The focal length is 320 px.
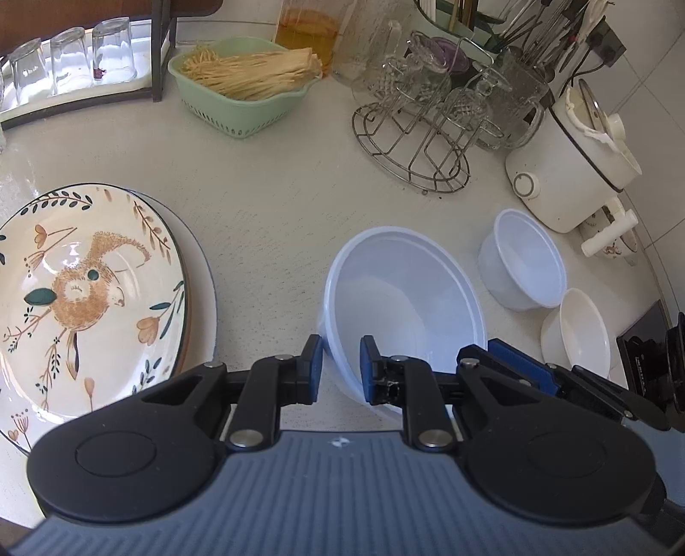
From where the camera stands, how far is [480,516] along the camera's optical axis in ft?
0.120

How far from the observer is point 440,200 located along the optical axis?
35.6 cm

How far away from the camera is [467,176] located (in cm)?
39.9

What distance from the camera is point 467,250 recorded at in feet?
1.090

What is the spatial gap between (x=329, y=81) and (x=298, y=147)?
6.87 inches

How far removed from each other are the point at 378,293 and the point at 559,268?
0.831 ft

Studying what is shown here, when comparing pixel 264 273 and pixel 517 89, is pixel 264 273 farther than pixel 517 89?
No

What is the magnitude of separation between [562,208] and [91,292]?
54.3 centimetres

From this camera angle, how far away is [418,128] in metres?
0.413

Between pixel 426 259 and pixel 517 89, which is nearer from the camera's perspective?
pixel 426 259

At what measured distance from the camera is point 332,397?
21.5 cm

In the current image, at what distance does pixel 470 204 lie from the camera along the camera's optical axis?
0.374 m

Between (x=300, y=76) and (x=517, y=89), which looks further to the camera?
(x=517, y=89)

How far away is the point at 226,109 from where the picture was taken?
24.9cm

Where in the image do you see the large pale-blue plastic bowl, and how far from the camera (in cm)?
(403, 308), 22.1 cm

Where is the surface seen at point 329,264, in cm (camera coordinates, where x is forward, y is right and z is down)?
(26.7, -1.0, -0.4)

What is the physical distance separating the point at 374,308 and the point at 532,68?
1.829 ft

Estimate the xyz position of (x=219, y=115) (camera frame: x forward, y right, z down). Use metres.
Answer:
(0.264, -0.116, -0.146)
